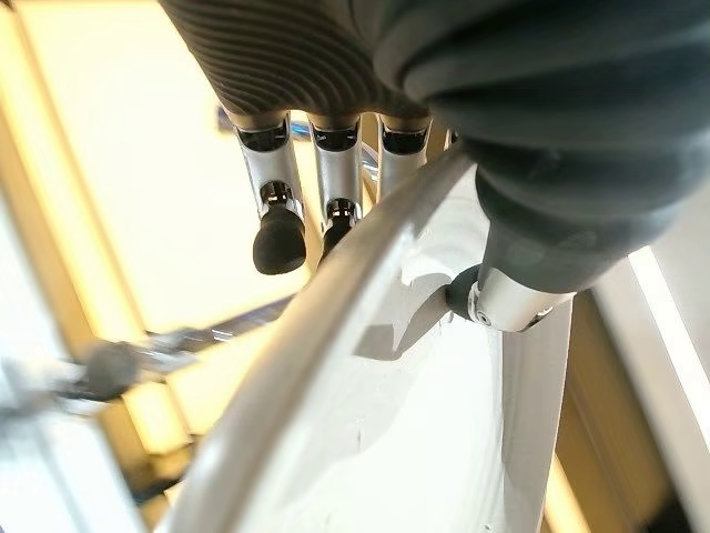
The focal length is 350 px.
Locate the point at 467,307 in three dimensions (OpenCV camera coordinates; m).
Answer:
(0.039, 0.007, 0.127)

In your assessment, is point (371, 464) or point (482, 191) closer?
point (482, 191)

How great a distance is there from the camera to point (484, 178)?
0.07 meters

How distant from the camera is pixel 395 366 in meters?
0.14

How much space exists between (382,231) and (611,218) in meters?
0.04

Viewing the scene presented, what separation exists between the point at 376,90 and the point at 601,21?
0.05 m

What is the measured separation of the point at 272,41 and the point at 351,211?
0.274 ft

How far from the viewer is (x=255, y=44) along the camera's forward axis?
0.230 ft

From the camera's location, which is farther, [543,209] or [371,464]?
[371,464]

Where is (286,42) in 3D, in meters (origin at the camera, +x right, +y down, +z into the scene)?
(-0.015, -0.048, 0.068)

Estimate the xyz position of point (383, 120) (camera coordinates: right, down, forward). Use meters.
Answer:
(0.008, -0.060, 0.125)

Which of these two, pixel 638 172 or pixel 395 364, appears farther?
pixel 395 364

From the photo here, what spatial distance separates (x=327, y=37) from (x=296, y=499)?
133 mm

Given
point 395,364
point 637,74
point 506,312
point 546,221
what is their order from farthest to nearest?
point 395,364 > point 506,312 > point 546,221 > point 637,74

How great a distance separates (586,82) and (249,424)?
0.07 m

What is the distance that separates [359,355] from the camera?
129mm

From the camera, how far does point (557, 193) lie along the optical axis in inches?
2.43

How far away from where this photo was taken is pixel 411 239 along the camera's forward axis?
0.234ft

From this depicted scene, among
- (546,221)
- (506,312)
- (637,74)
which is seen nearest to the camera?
(637,74)

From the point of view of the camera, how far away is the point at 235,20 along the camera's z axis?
0.217 feet

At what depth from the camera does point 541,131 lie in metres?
0.06

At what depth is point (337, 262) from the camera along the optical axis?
0.07 m

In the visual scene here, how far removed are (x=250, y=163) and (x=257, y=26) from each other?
0.212ft
